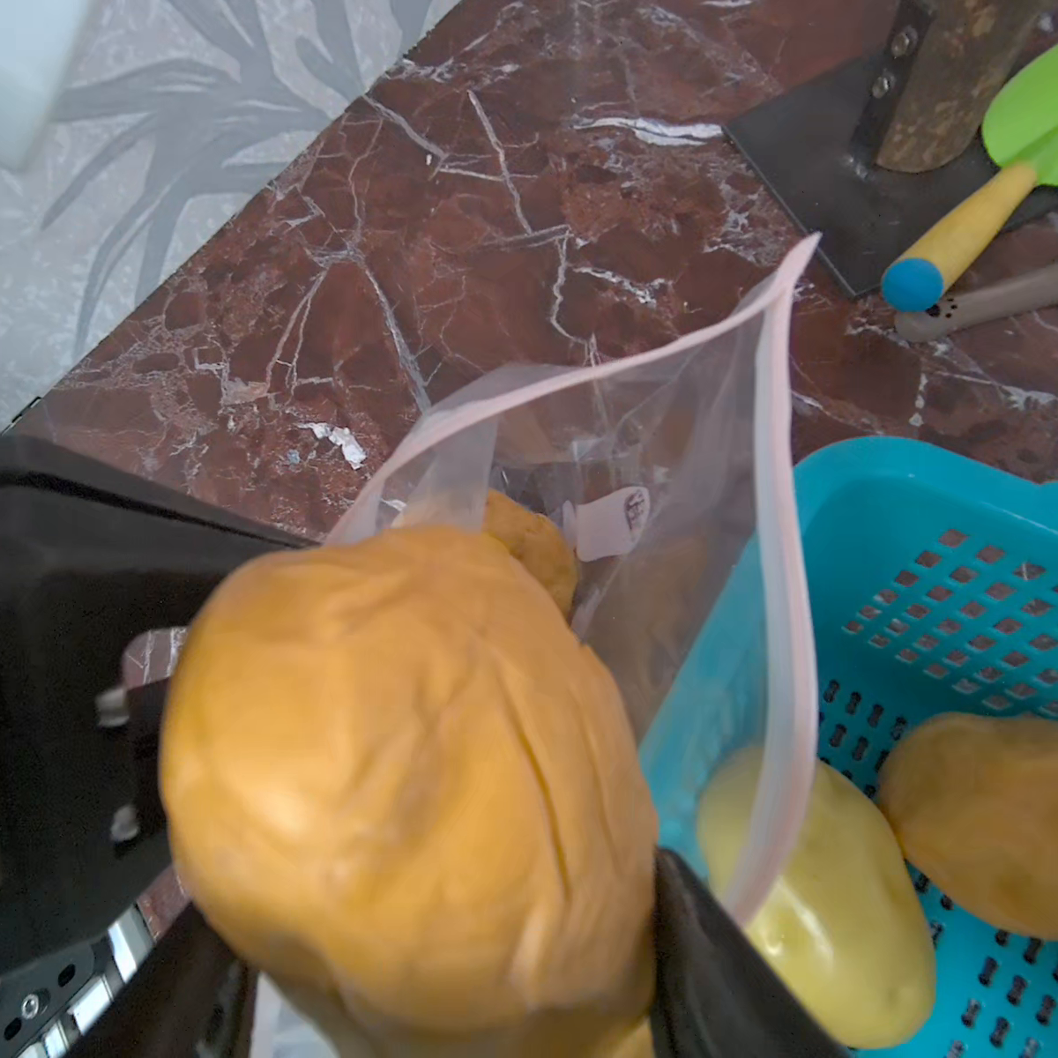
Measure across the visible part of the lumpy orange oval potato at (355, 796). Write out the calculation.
Real span ≈ 5.5 cm
Endpoints: (171, 836), (633, 737)
Apparent span = √((633 − 171)² + (836 − 737)²) = 472 px
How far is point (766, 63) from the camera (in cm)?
38.1
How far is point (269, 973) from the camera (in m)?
0.067
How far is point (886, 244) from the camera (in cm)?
31.8
